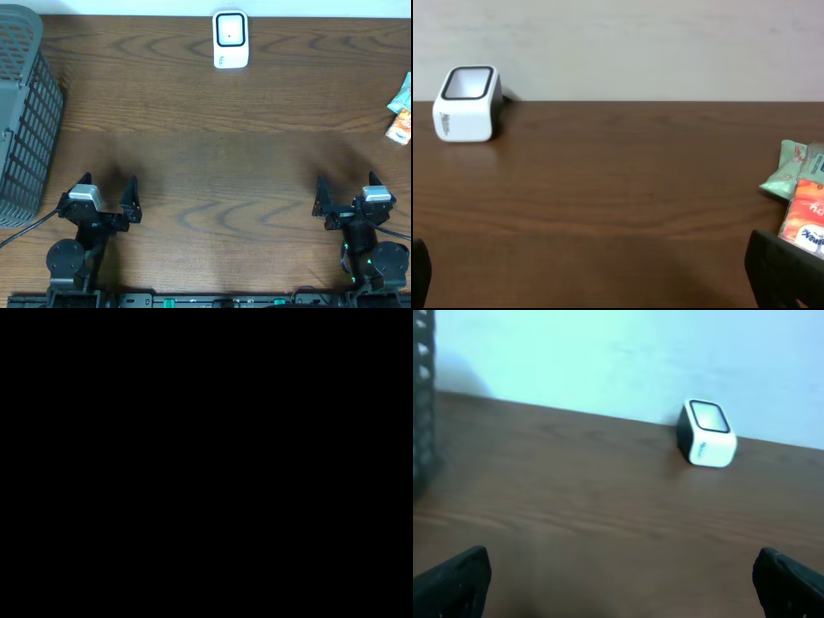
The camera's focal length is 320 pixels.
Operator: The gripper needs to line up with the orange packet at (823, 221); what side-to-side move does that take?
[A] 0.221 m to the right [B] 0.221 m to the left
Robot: [A]
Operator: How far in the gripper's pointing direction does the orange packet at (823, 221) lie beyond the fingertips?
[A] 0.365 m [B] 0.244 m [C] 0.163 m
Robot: [C]
